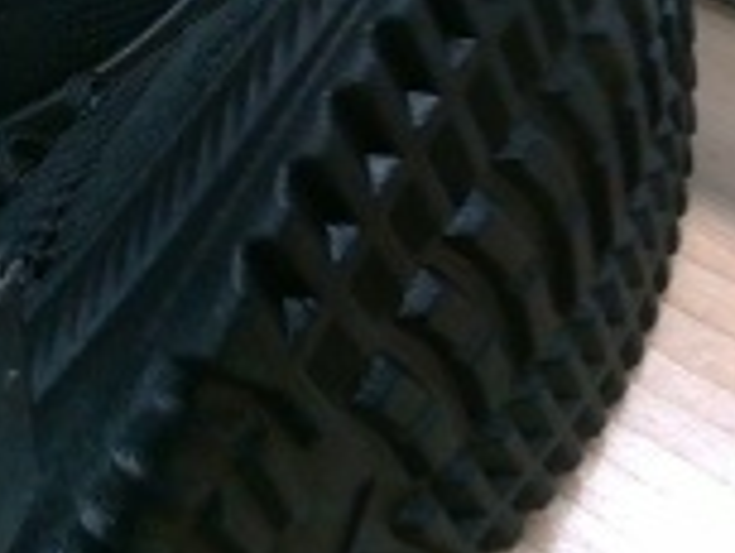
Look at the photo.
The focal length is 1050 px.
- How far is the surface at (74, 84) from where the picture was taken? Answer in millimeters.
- ~232 millimeters
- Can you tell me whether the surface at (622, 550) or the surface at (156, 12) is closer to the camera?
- the surface at (622, 550)
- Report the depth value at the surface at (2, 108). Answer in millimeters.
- ~224 millimeters
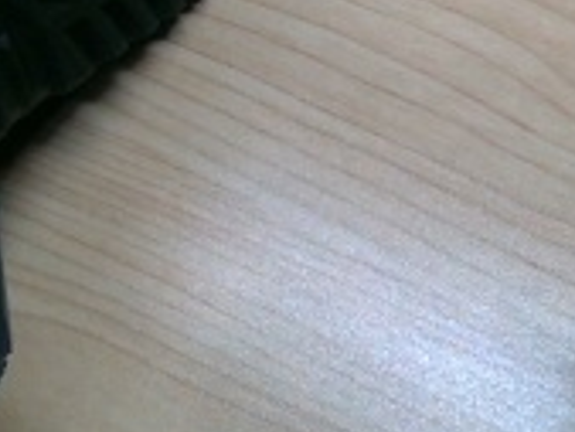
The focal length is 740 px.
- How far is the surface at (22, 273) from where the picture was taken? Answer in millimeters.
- ~137 millimeters
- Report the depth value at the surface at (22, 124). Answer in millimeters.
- ~154 millimeters
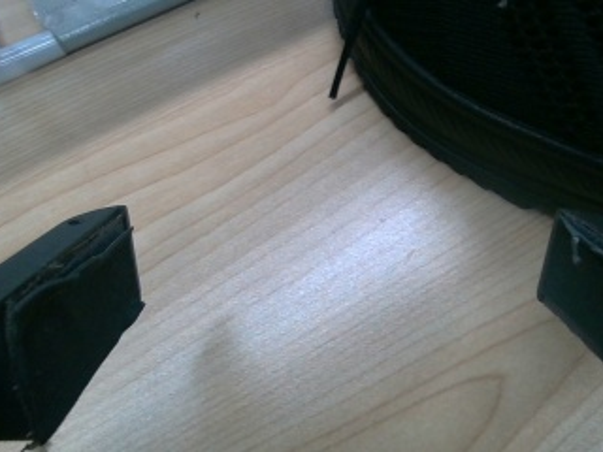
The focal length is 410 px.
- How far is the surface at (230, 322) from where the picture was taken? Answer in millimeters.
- ~125 millimeters
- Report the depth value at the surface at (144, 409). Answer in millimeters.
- ~116 millimeters
